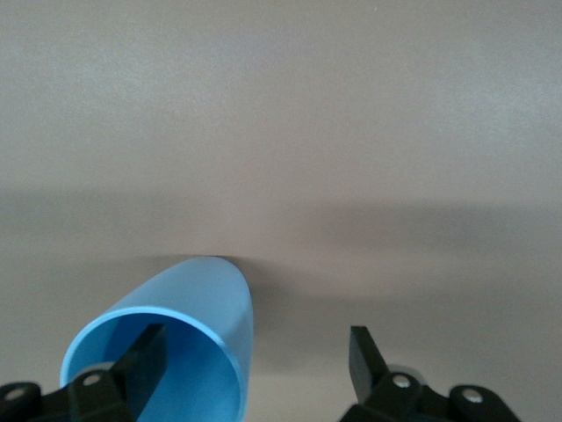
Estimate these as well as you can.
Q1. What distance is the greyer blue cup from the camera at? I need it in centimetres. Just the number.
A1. 16.0

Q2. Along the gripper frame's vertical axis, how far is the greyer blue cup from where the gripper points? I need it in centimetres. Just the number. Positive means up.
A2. 2.0

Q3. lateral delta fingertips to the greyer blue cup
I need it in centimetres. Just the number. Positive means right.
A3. -2.8

